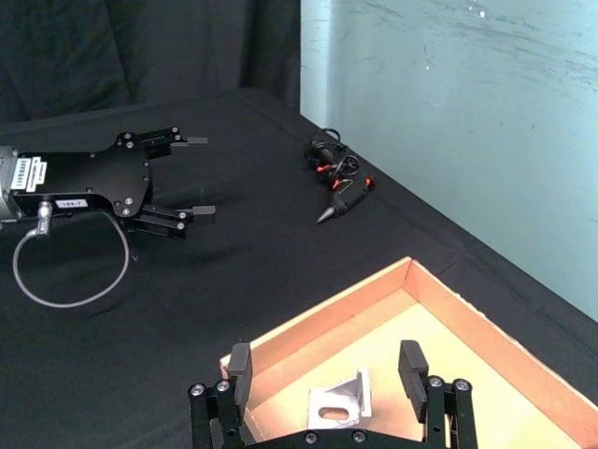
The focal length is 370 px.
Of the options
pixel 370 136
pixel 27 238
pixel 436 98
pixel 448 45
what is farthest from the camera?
pixel 370 136

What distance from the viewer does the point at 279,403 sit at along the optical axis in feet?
0.917

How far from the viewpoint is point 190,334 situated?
321 mm

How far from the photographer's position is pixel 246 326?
0.332 meters

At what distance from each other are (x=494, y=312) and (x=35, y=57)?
82.4cm

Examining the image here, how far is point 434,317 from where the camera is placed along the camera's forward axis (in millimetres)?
350

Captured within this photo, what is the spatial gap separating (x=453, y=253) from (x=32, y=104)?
0.773 m

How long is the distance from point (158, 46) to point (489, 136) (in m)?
0.670

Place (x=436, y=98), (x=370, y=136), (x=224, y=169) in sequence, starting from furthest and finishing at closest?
(x=370, y=136) → (x=436, y=98) → (x=224, y=169)

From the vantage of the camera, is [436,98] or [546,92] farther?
[436,98]

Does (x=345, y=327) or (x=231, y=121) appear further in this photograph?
(x=231, y=121)

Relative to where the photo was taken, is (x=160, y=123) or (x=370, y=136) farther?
(x=370, y=136)

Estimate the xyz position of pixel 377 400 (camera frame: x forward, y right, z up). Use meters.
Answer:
(0.287, 0.062, -0.138)

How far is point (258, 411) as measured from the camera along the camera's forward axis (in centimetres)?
27.4

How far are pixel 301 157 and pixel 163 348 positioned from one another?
1.150 feet

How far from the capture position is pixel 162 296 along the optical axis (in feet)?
1.145

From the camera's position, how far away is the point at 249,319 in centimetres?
33.9

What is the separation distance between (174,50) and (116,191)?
58.3 cm

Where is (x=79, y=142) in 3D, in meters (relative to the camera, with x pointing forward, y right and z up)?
(0.570, -0.341, 0.129)

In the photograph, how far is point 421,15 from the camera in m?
0.719

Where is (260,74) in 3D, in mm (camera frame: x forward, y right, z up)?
(904, -94, 372)

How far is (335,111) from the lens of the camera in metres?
1.049

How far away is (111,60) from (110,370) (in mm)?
657
